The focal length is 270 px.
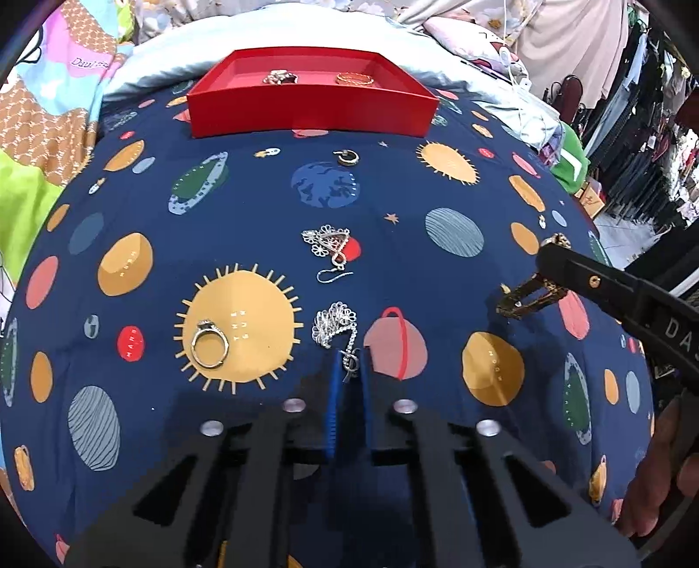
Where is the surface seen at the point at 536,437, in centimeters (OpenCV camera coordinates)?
(11.6, 9.5, 11.6)

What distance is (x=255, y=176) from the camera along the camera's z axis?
182 millimetres

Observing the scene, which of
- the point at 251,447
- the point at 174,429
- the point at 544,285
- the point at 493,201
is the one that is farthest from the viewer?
the point at 493,201

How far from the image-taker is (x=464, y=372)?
13.4 centimetres

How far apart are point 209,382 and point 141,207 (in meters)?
0.145

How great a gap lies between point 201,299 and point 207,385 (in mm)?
47

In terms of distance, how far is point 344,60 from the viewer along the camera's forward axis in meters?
0.329

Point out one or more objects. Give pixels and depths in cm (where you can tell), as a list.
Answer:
- gold bangle (354, 78)
- matching silver earring (330, 246): 16.1 cm
- silver filigree earring (333, 326): 13.6 cm
- silver ring (209, 344)
- small dark hoop earring (347, 157)
- red tray (315, 114): 21.1 cm

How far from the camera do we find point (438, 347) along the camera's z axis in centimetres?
13.9

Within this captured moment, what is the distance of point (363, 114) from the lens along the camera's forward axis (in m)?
0.220

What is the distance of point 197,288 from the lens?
0.132 m

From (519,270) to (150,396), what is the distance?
0.838 feet

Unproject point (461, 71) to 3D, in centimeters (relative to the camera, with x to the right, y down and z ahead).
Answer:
(27.4, -52.3, 46.3)

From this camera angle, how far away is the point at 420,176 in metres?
0.214

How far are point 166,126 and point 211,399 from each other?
295mm

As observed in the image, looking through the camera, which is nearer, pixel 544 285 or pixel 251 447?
pixel 251 447

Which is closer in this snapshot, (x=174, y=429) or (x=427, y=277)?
(x=174, y=429)

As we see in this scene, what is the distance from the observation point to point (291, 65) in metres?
0.320
